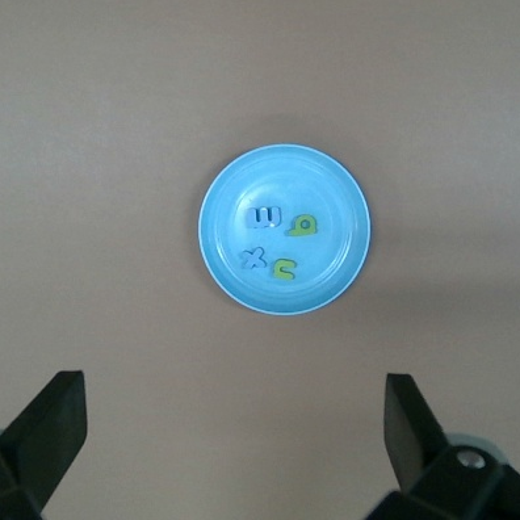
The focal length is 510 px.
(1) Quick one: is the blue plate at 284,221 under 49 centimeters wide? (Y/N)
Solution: Y
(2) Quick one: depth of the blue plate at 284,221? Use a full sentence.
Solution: From the viewpoint of this photo, the blue plate at 284,221 is 61.1 centimeters away.
